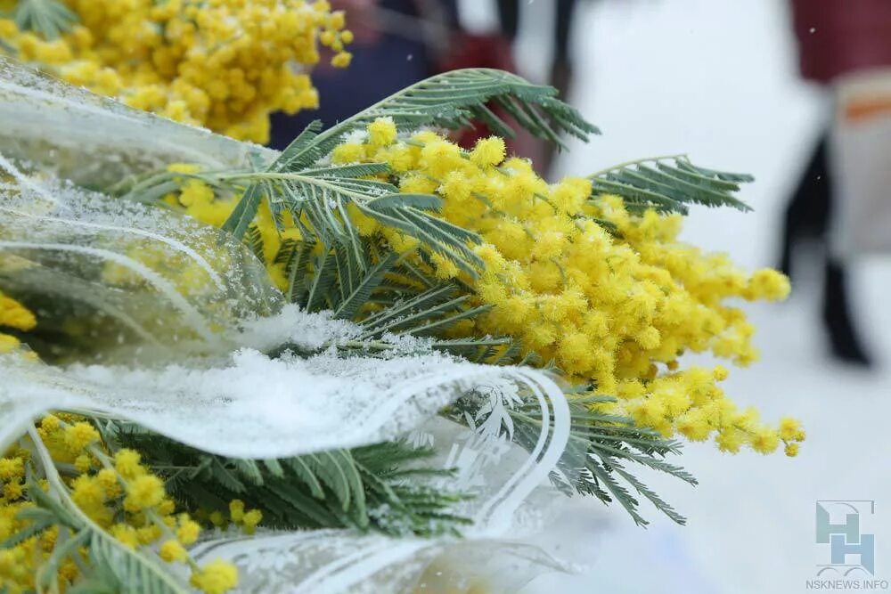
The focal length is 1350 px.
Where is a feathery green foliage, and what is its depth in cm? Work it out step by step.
Position in the image: (306, 484)
Edges: (105, 431), (463, 498)
Apparent size = √((463 − 105)² + (498 − 431)²) = 364 px
Actual size ≈ 10.3 cm
Distance from the camera = focal length × actual size ÷ apparent size = 1350 × 10.3 ÷ 364 = 38.2 cm
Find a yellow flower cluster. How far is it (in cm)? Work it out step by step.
Position in the image: (572, 283)
Edges: (175, 167), (804, 435)
Apparent size = √((804 − 175)² + (435 − 167)²) = 684 px
Actual size ≈ 21.4 cm
Distance from the camera = focal length × actual size ÷ apparent size = 1350 × 21.4 ÷ 684 = 42.2 cm
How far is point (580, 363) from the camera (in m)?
0.417
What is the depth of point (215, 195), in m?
0.474
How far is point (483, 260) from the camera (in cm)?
40.6
